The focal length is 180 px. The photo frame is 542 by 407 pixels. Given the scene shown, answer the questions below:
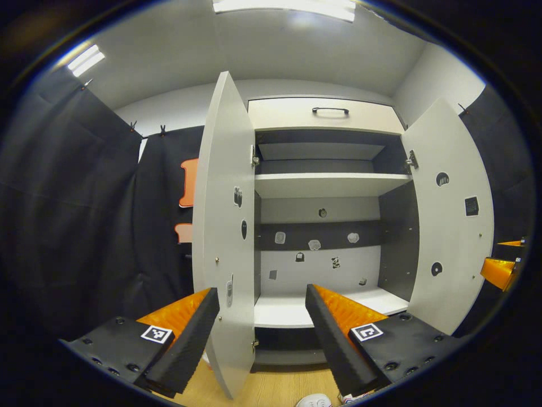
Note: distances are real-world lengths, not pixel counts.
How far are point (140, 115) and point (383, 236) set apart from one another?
266.5cm

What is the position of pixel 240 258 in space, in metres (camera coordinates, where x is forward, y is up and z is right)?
(0.315, -0.115, -0.055)

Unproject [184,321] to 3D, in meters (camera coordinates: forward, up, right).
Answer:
(0.082, -0.086, -0.054)

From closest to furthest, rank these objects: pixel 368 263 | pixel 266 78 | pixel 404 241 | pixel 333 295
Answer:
pixel 333 295, pixel 404 241, pixel 368 263, pixel 266 78

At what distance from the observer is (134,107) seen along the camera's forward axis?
1582mm

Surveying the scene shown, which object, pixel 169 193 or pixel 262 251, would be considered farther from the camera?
pixel 169 193

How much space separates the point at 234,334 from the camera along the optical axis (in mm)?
239

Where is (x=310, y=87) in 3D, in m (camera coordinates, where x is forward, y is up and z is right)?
(1.742, 1.595, 0.503)

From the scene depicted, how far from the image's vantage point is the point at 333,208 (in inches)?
27.39

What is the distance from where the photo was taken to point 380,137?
1.748 feet

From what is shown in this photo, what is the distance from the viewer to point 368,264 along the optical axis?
2.108ft

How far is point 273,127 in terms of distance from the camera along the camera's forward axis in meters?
0.531

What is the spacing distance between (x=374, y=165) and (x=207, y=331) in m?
0.860

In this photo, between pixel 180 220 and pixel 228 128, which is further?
pixel 180 220

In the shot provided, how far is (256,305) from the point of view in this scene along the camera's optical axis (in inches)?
20.84

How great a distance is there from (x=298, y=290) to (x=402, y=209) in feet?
1.743

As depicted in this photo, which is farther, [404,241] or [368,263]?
[368,263]

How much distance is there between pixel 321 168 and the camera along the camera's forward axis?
29.51 inches

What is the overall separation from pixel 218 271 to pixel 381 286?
27.74 inches

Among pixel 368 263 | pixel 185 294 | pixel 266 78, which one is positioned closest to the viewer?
pixel 368 263

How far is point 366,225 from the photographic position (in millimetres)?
679

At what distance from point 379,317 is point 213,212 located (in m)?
0.208

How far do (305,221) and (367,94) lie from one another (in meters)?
2.365
